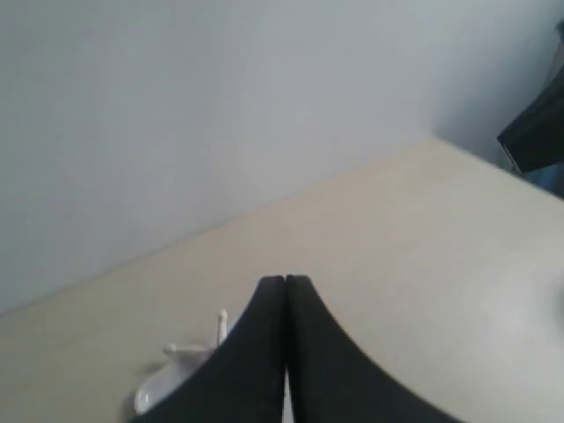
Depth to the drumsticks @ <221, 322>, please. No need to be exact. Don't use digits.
Twenty-five inches.
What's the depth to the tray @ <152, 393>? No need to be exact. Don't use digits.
Twenty-two inches.
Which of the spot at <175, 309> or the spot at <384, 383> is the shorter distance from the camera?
The spot at <384, 383>.
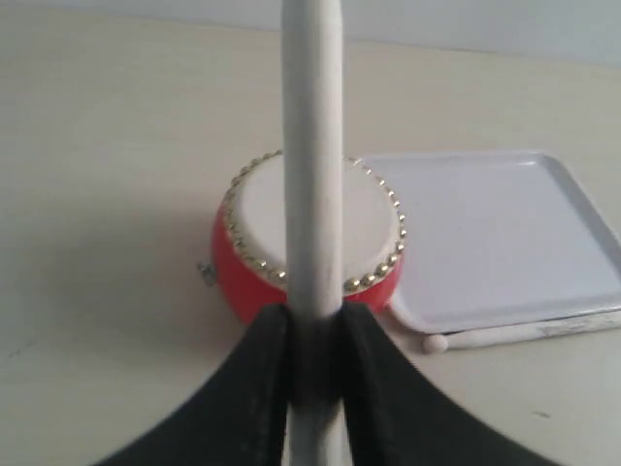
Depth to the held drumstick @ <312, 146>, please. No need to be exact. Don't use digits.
Four inches.
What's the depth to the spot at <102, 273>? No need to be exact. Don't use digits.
Fifteen inches.
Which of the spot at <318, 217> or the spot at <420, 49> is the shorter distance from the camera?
The spot at <318, 217>.
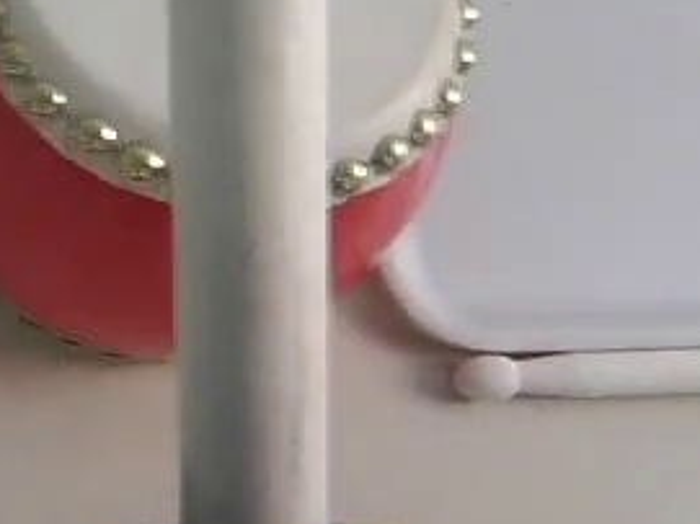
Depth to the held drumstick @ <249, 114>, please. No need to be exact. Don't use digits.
Four inches.
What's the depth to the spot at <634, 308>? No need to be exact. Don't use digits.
Sixteen inches.
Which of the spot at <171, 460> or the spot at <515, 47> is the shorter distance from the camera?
The spot at <171, 460>.
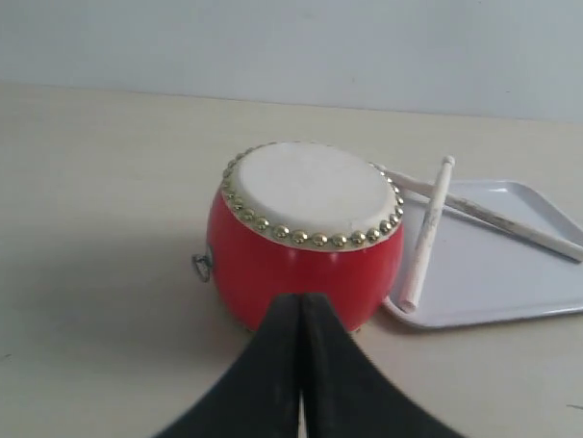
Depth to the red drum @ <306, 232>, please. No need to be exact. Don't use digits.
Eleven inches.
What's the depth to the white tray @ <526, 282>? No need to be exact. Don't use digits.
Seventeen inches.
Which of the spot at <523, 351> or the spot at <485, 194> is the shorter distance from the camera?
The spot at <523, 351>.
